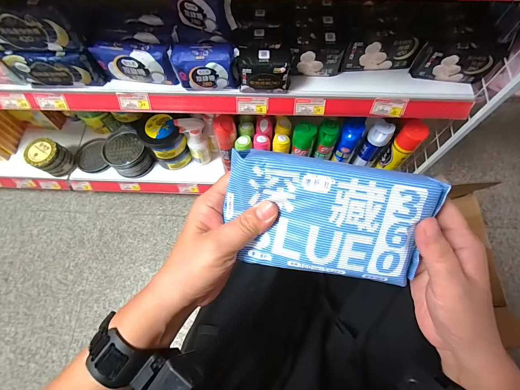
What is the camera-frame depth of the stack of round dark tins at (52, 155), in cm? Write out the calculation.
Edge pixels: (27, 145), (74, 169)
Real size across the view ~ 18.0 cm
Size in pixels = sqrt((74 - 27)**2 + (169 - 145)**2) = 53 px
Focal length ~ 280 px
Depth = focal length * real size / size in pixels = 280 * 18.0 / 53 = 95.1 cm
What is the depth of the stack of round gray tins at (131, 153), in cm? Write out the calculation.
Edge pixels: (111, 134), (143, 176)
Real size across the view ~ 18.4 cm
Size in pixels = sqrt((143 - 111)**2 + (176 - 134)**2) = 53 px
Depth = focal length * real size / size in pixels = 280 * 18.4 / 53 = 97.2 cm
